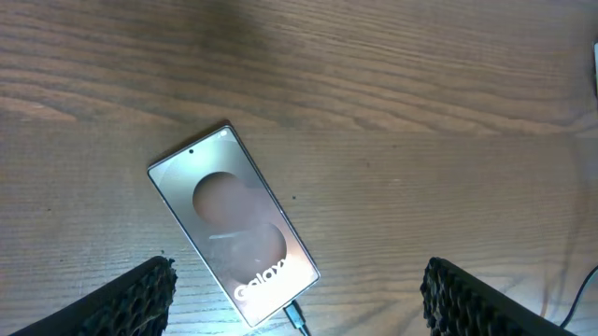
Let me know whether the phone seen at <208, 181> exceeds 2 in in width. Yes.
